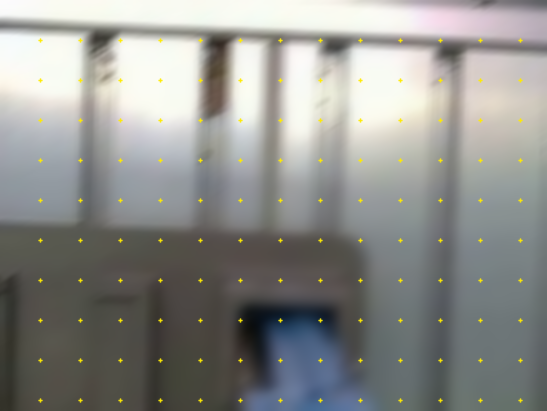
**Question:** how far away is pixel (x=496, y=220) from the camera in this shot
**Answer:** 28.6 centimetres

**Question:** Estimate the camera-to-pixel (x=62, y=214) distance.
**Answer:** 27.9 centimetres

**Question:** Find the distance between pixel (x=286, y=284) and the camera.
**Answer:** 25.0 centimetres

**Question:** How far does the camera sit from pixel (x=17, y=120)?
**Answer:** 27.8 centimetres

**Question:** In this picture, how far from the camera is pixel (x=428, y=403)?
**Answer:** 28.8 centimetres

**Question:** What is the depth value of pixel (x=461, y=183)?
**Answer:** 28.5 centimetres

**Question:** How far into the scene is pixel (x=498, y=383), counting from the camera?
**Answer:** 28.8 centimetres

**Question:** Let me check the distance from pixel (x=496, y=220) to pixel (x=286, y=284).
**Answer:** 8.4 centimetres

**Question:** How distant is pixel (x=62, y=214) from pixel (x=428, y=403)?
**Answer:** 14.3 centimetres

